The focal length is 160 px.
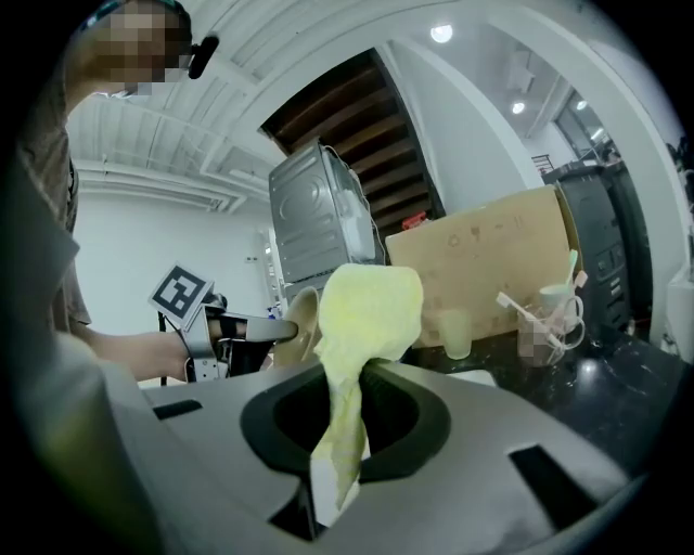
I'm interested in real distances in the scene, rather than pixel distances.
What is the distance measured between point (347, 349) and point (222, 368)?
0.574ft

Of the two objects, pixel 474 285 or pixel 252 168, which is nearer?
pixel 474 285

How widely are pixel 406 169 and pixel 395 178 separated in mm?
159

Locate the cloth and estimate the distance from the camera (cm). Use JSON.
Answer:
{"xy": [363, 326], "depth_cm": 9.8}

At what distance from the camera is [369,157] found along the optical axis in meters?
1.539

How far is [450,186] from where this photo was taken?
1319 mm

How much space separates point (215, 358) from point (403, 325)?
8.06 inches

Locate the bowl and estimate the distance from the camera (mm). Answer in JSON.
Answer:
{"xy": [300, 324], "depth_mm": 226}

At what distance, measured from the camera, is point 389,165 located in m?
1.575

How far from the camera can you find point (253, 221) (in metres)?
2.407

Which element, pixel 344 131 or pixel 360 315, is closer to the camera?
pixel 360 315

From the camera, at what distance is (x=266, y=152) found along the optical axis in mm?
1403

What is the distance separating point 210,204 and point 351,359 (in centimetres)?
268.1

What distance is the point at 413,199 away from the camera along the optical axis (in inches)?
74.56

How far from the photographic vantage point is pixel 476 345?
0.311 meters

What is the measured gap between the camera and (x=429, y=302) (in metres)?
0.402

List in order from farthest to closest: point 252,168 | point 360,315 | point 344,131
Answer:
point 252,168 → point 344,131 → point 360,315

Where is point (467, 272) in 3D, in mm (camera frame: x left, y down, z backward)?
(-297, -3, -354)

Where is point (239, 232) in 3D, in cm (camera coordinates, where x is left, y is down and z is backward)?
(164.8, -62.3, -216.2)
